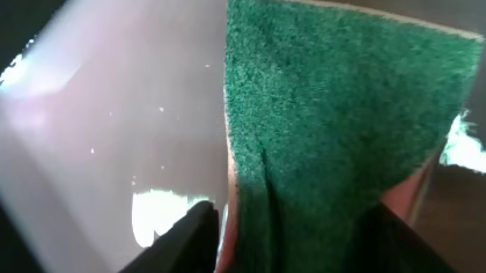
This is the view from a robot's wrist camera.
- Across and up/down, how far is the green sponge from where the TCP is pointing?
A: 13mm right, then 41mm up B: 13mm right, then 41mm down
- A
